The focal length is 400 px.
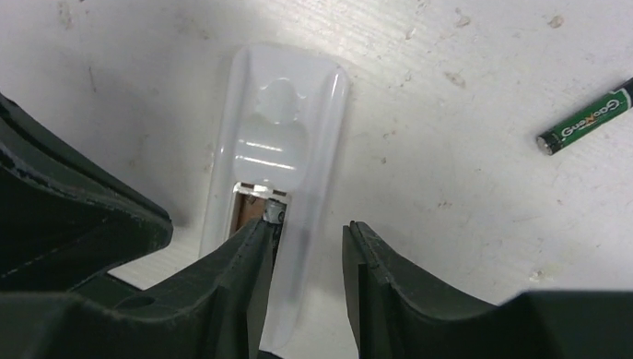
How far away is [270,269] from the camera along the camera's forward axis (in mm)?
166

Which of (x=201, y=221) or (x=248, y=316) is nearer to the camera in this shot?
(x=248, y=316)

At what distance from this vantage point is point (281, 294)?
195 millimetres

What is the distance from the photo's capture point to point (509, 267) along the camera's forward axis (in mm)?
183

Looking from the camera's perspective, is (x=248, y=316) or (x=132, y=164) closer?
(x=248, y=316)

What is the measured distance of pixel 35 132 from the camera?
0.398 feet

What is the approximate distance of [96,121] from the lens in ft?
0.608

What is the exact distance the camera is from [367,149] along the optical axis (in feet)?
0.582

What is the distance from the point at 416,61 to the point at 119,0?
0.432ft

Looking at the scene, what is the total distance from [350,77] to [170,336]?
143 millimetres

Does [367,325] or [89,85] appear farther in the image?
[89,85]

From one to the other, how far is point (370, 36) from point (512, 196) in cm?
9.3

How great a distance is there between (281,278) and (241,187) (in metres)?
0.051

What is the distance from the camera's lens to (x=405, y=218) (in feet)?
0.598

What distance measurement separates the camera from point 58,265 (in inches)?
5.30

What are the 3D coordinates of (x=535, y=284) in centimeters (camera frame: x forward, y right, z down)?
(18.3, 10.1, 4.8)

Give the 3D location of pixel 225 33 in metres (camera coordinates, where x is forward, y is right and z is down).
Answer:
(0.172, -0.040, -0.063)
